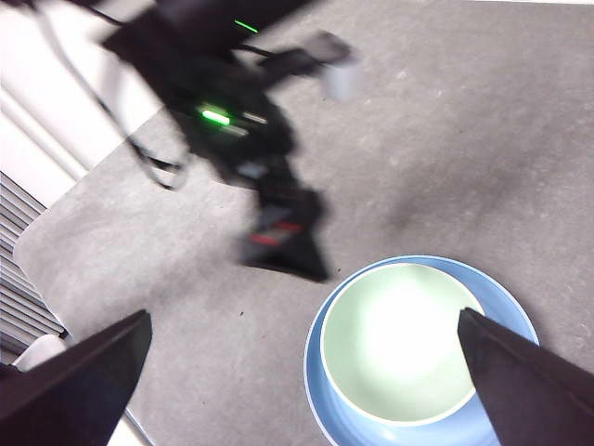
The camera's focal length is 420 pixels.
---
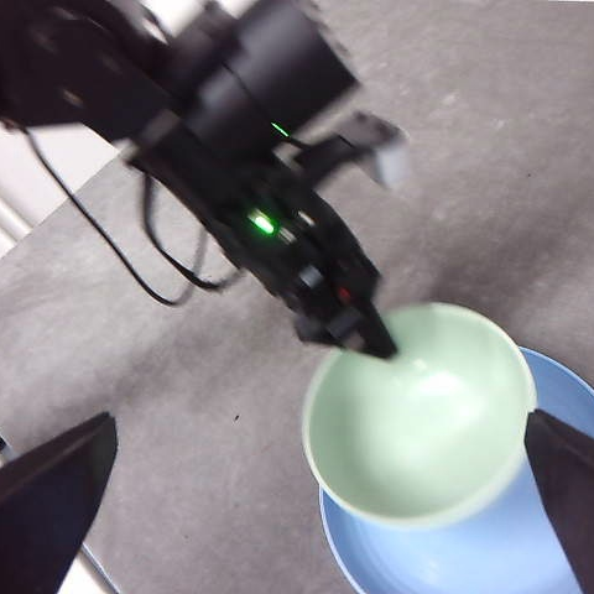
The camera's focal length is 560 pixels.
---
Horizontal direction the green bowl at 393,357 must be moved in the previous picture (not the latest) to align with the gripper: left.
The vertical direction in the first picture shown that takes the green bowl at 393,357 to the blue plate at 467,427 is down.
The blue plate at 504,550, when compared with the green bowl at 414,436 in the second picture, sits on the right.
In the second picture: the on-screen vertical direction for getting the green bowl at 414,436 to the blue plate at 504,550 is down
